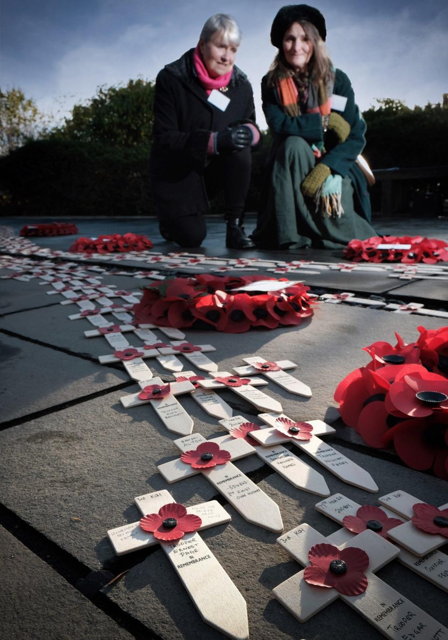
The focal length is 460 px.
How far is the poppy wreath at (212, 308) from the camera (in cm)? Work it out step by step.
Edge pixels: (139, 300), (313, 309)
True size ≈ 25.2 cm
Size in pixels = sqrt((313 - 139)^2 + (309 - 300)^2) = 174 px
Depth = focal length * true size / size in pixels = 460 * 25.2 / 174 = 66.6 cm
